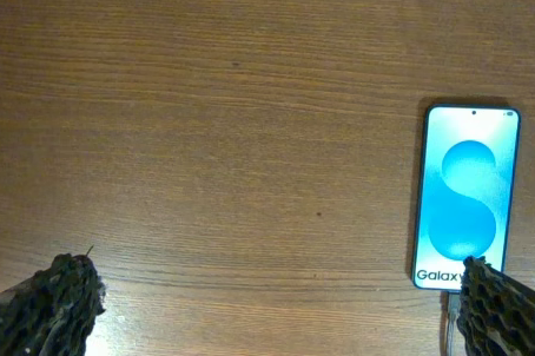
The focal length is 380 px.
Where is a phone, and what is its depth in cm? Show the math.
Position in the image: (470, 139)
Endpoints: (454, 290), (474, 106)
Span in pixels = sqrt((474 - 454)**2 + (290 - 106)**2) = 185 px
Real span ~ 15.9 cm
Depth = focal length * real span / span in pixels = 380 * 15.9 / 185 = 32.7 cm
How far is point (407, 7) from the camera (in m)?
0.311
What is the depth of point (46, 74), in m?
0.327
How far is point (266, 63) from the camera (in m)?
0.320
